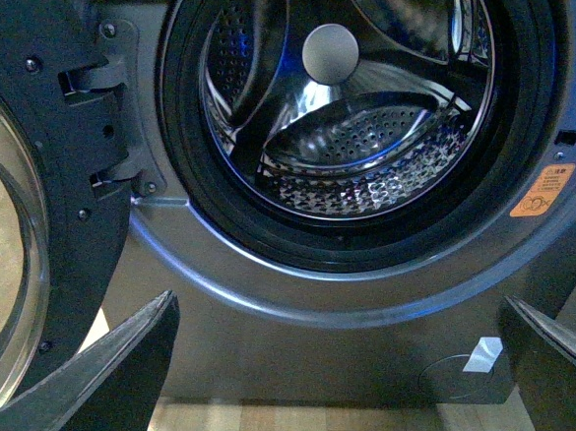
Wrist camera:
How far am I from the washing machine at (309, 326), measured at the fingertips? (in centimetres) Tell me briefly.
The gap between the jaw tips and the washing machine at (309, 326) is about 42.2cm.
